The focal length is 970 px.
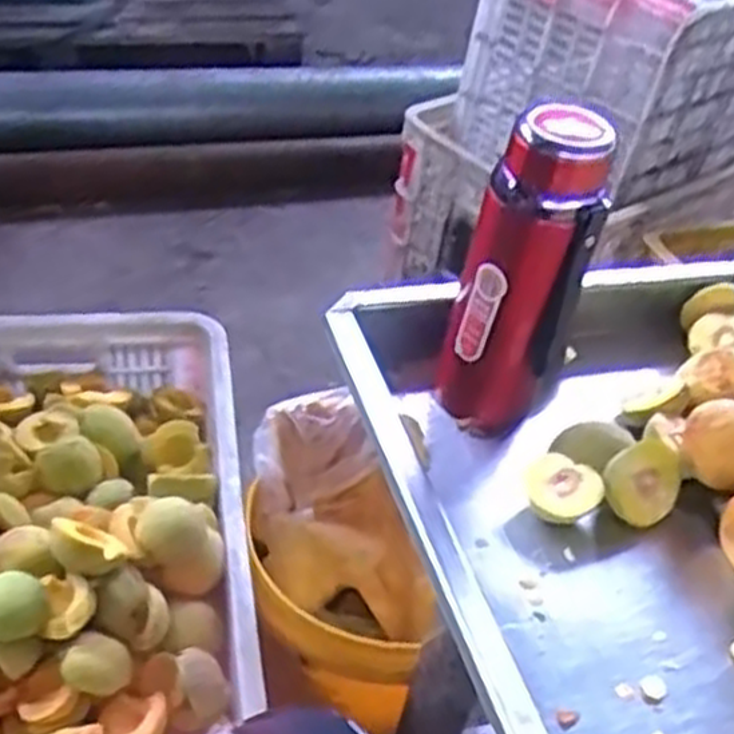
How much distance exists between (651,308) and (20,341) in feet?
2.007

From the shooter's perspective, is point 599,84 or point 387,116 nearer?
point 599,84

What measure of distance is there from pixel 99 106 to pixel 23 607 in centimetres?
119.4

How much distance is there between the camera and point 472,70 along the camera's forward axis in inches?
50.21

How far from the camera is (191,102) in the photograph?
1.634m

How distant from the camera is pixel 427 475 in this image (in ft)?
2.276

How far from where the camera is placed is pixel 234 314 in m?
1.462

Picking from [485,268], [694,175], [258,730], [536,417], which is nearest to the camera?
[258,730]

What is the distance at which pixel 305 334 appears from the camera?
56.68 inches

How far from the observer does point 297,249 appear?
151.5 cm

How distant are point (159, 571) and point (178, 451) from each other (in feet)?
0.503

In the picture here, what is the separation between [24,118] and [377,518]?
1.152 meters

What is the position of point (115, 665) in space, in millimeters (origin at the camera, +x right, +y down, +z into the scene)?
(-185, 220, 687)

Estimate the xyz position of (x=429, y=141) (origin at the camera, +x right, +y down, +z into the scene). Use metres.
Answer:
(0.075, -0.277, 1.248)

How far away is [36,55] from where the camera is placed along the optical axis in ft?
5.801

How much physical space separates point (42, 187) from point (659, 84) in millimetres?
958

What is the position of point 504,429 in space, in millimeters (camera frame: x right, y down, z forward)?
(103, 49, 749)

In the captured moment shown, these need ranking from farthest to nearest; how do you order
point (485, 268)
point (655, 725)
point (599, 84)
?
1. point (599, 84)
2. point (485, 268)
3. point (655, 725)

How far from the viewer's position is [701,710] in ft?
1.938

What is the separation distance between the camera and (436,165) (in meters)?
1.275

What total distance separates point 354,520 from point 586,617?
0.305 meters

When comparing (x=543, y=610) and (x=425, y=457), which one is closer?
(x=543, y=610)
